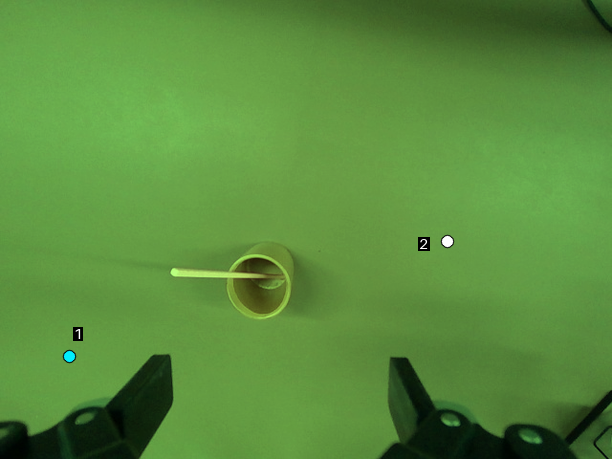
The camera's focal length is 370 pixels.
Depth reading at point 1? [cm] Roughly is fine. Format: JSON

{"value_cm": 60}

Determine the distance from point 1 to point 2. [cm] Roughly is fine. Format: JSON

{"value_cm": 64}

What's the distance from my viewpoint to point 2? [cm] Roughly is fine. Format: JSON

{"value_cm": 57}

